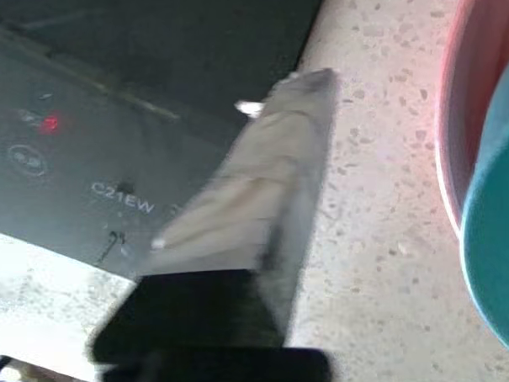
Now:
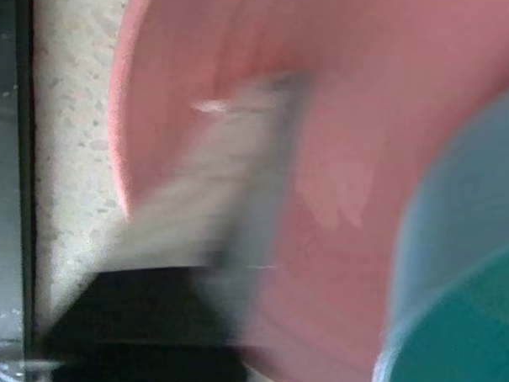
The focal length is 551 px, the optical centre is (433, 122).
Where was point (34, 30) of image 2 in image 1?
out of view
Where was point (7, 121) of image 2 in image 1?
out of view
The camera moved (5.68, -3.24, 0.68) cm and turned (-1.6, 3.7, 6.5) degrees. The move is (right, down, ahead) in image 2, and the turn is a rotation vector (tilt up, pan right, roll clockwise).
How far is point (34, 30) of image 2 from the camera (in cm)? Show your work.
Same point in image 1: out of view, so can't triangulate
Depth ≈ 12.2 cm
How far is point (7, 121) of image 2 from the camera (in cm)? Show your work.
Same point in image 1: out of view, so can't triangulate
Depth ≈ 13.0 cm
